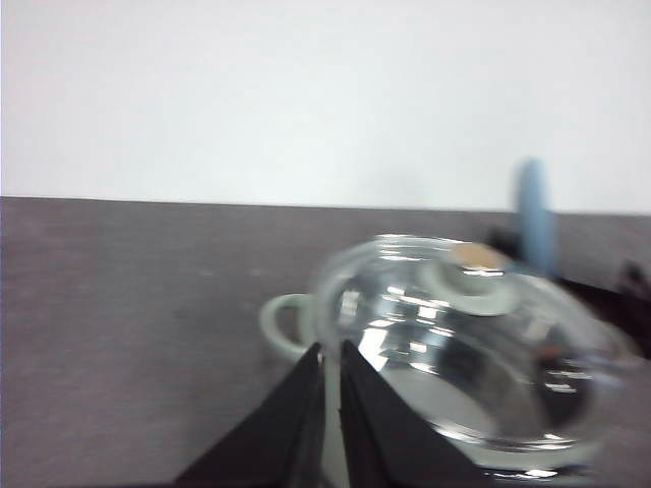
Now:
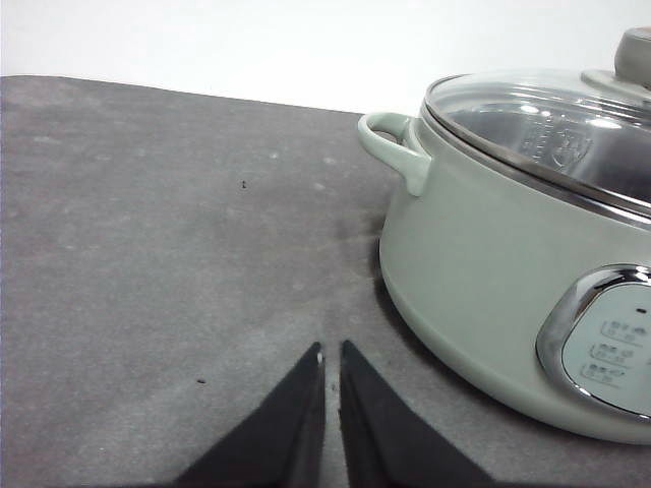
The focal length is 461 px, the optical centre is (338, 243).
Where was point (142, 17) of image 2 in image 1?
[76, 142]
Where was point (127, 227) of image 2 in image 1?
[79, 383]
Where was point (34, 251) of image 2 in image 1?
[3, 423]
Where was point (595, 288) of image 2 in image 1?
hidden
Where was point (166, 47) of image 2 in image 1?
[100, 165]
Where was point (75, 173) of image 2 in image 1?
[27, 324]
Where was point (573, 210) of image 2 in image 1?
hidden
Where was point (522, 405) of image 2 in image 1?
out of view
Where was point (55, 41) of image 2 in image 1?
out of view
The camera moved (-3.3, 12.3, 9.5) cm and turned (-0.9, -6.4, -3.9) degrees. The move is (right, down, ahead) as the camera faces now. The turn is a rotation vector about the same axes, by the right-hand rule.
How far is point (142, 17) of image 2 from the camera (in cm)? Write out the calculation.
Match in image 1: (76, 142)
Lens distortion: small
Without the rotation = (76, 142) rotated by (0.9, 6.4, 3.9) degrees = (147, 125)
Disparity in y = 125 - 17 = 108 px
Pixels from centre = 125 - 243 = -118 px
Depth = (focal length · move down - pixels from centre · move ahead) / disparity = (461 · 12.3 - (-118) · 9.5) / 108 = (5670.3 - (-1121)) / 108 = 6791.3 / 108 = 62.9 cm
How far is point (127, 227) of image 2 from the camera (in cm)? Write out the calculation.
Match in image 1: (79, 383)
Lens distortion: small
Without the rotation = (79, 383) rotated by (0.9, 6.4, 3.9) degrees = (136, 353)
Disparity in y = 353 - 227 = 126 px
Pixels from centre = 353 - 243 = 110 px
Depth = (focal length · move down - pixels from centre · move ahead) / disparity = (461 · 12.3 - 110 · 9.5) / 126 = (5670.3 - 1045) / 126 = 4625.3 / 126 = 36.7 cm
